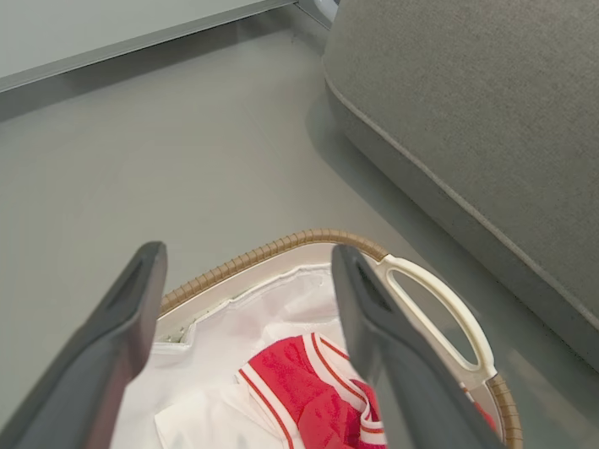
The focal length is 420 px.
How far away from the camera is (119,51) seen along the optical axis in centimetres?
57.3

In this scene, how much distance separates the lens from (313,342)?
1.281 feet

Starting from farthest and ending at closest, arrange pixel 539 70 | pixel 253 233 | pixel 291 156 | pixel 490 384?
1. pixel 291 156
2. pixel 253 233
3. pixel 539 70
4. pixel 490 384

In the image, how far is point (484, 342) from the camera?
0.314 m

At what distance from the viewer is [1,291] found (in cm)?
41.0

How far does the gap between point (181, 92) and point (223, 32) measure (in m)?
0.183

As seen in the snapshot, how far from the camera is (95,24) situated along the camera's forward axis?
520 millimetres

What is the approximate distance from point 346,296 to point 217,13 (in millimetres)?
668

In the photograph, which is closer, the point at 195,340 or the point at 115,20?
the point at 195,340

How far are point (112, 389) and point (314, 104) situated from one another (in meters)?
0.649

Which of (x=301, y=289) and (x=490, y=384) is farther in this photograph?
(x=301, y=289)

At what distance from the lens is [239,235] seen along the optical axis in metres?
0.513

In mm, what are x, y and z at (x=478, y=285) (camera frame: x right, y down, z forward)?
(219, 76, 545)

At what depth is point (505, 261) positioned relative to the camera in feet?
1.519

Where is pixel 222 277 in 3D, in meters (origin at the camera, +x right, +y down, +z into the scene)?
(-0.060, 0.042, 0.319)

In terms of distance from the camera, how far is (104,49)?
555mm

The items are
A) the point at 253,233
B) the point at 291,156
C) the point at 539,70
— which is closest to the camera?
the point at 539,70

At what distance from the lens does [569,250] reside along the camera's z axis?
0.395 m

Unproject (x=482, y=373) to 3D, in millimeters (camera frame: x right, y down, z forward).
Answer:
(133, 109, 319)

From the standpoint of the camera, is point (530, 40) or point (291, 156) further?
point (291, 156)

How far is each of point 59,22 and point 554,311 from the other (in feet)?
2.171

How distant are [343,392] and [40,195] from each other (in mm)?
429

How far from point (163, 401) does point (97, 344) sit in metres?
0.297
